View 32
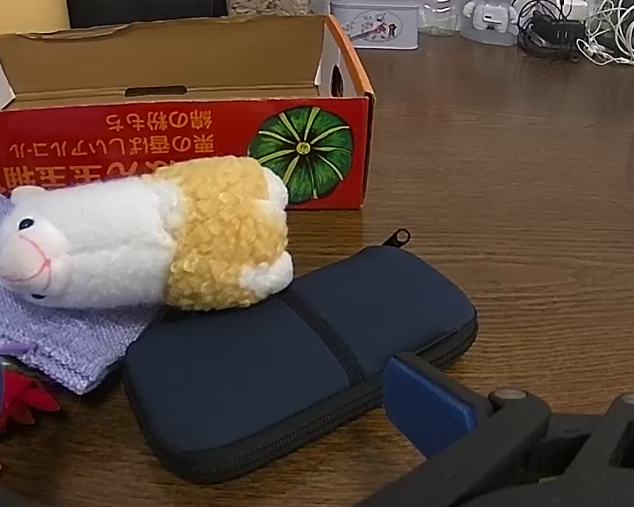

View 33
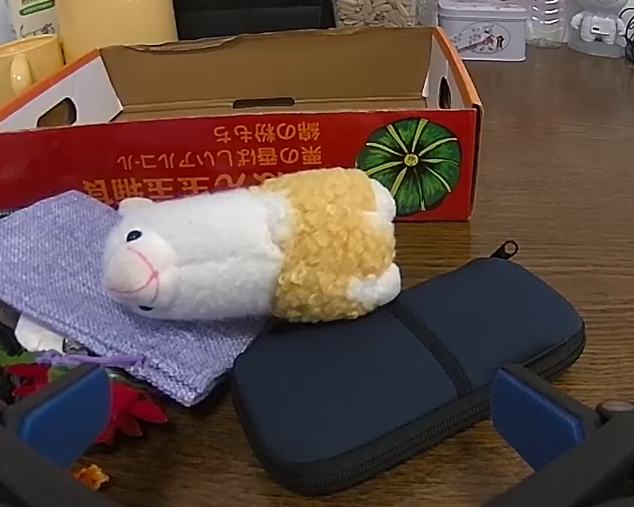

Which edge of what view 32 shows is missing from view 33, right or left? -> right
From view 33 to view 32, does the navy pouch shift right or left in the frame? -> left
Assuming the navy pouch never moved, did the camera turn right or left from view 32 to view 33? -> left
